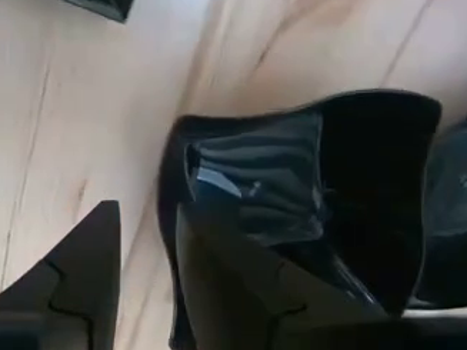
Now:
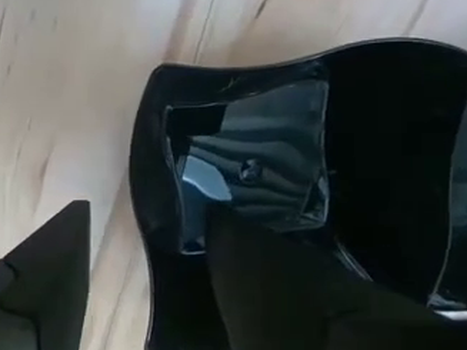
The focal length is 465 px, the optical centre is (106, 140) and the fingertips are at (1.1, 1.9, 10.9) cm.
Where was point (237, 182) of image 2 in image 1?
[245, 199]
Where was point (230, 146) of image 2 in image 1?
[238, 172]
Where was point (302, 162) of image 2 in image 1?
[299, 184]
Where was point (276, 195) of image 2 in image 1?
[277, 210]
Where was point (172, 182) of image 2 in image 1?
[190, 203]
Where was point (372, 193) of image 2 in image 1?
[359, 211]
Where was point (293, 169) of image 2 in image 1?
[291, 190]
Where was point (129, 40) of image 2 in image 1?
[151, 89]
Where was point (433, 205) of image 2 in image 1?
[409, 222]
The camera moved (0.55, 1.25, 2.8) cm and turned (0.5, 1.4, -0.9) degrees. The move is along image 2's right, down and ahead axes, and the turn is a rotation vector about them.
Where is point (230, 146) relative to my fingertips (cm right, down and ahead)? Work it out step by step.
Match in image 1: (238, 172)
Lens distortion: small
Corrected for the turn = (238, 172) rotated by (-0.5, -1.4, 0.9) degrees = (225, 178)
Disparity in y = 178 - 146 = 32 px
Pixels from centre = 178 - 140 = 38 px
Depth = (focal length * move down - pixels from centre * move ahead) / disparity = (465 * 1.25 - 38 * 2.8) / 32 = (581.25 - 106.4) / 32 = 474.85 / 32 = 14.8 cm
Right of the camera = (x - centre x) * depth / focal length = (230 - 106) * 14.8 / 465 = 3.9 cm
Down from the camera = (y - centre y) * depth / focal length = (146 - 140) * 14.8 / 465 = 0.2 cm
Offset = (right, down, depth) - fingertips = (3.9, 0.2, 14.8) - (1.1, 1.9, 10.9) = (2.8, -1.7, 3.9) cm
Between the fingers? no
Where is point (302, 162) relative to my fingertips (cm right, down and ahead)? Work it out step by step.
Match in image 1: (299, 184)
Lens distortion: small
Corrected for the turn = (299, 184) rotated by (-0.5, -1.4, 0.9) degrees = (285, 191)
Disparity in y = 191 - 162 = 29 px
Pixels from centre = 191 - 140 = 51 px
Depth = (focal length * move down - pixels from centre * move ahead) / disparity = (465 * 1.25 - 51 * 2.8) / 29 = (581.25 - 142.8) / 29 = 438.45 / 29 = 15.1 cm
Right of the camera = (x - centre x) * depth / focal length = (302 - 106) * 15.1 / 465 = 6.4 cm
Down from the camera = (y - centre y) * depth / focal length = (162 - 140) * 15.1 / 465 = 0.7 cm
Offset = (right, down, depth) - fingertips = (6.4, 0.7, 15.1) - (1.1, 1.9, 10.9) = (5.3, -1.2, 4.2) cm
Between the fingers? no
